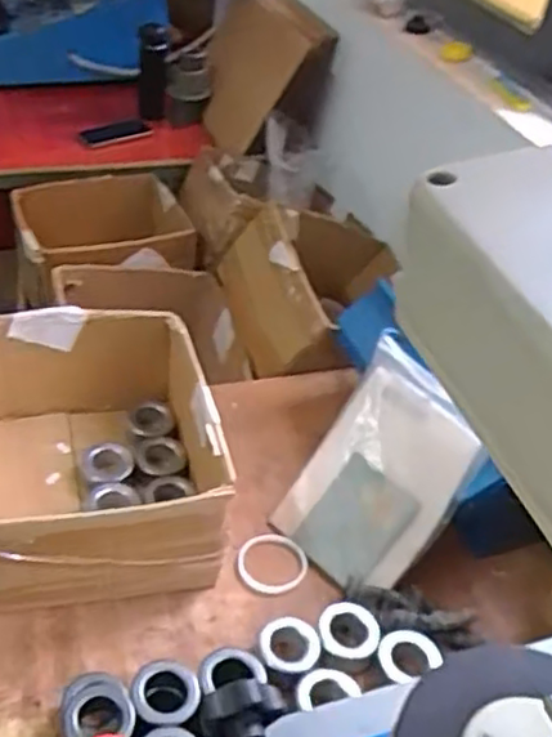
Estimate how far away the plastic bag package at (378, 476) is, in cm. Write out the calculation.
Edges: (442, 386), (323, 572)
True size ≈ 27.3 cm
Apparent size = √((442 − 323)² + (572 − 386)²) = 221 px
Focal length ≈ 800 px
Distance from the camera = focal length × true size ÷ apparent size = 800 × 27.3 ÷ 221 = 98.8 cm
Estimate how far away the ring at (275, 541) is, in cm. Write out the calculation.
Edges: (235, 564), (309, 564)
True size ≈ 9.4 cm
Apparent size = 309 − 235 = 74 px
Distance from the camera = focal length × true size ÷ apparent size = 800 × 9.4 ÷ 74 = 101.6 cm
